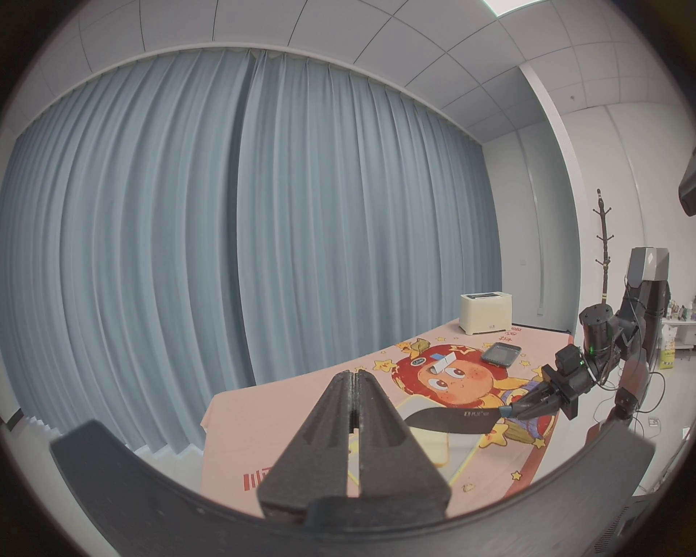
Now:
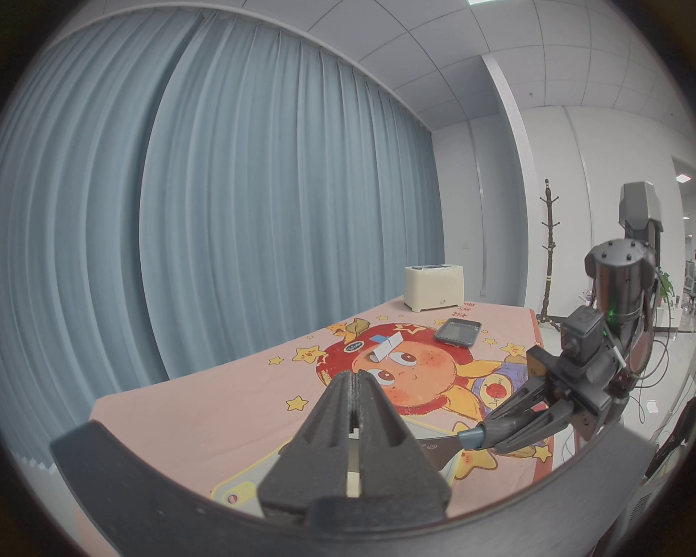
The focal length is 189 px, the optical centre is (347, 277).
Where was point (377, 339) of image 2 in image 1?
[436, 357]
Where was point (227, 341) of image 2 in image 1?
[303, 349]
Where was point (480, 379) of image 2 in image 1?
[509, 391]
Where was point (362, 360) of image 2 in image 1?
[424, 372]
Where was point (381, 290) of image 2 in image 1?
[438, 309]
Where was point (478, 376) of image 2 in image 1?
[508, 389]
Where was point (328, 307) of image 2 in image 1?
[391, 324]
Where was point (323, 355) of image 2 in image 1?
[395, 366]
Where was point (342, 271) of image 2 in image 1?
[403, 292]
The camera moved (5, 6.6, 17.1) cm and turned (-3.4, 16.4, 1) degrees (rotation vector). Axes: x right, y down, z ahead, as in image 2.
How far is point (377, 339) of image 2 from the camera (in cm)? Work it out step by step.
In image 1: (436, 357)
Lens distortion: too large to triangulate
Estimated depth ≈ 48.7 cm
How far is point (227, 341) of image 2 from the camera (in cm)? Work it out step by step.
In image 1: (303, 349)
Lens distortion: too large to triangulate
Estimated depth ≈ 83.0 cm
